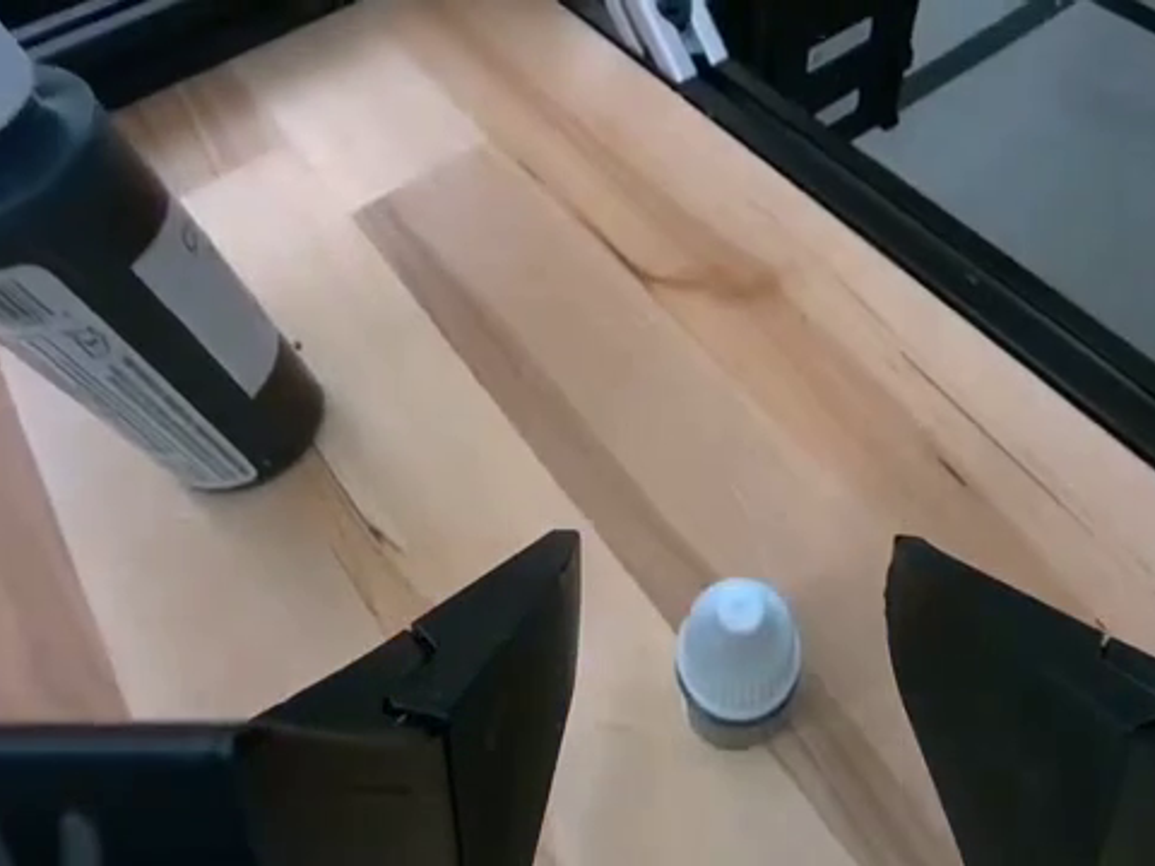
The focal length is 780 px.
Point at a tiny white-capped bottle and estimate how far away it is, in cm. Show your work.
Position in the image: (737, 655)
Endpoints: (677, 662), (800, 662)
Size in pixels = 800 - 677 = 123 px
True size ~ 1.7 cm
Depth = focal length * true size / size in pixels = 780 * 1.7 / 123 = 10.8 cm
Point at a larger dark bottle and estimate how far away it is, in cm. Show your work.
Position in the image: (83, 268)
Endpoints: (8, 348), (151, 166)
Size in pixels = sqrt((151 - 8)**2 + (348 - 166)**2) = 231 px
True size ~ 3.6 cm
Depth = focal length * true size / size in pixels = 780 * 3.6 / 231 = 12.2 cm
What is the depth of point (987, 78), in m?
1.450
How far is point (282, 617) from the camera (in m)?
0.152
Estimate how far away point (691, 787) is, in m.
0.133
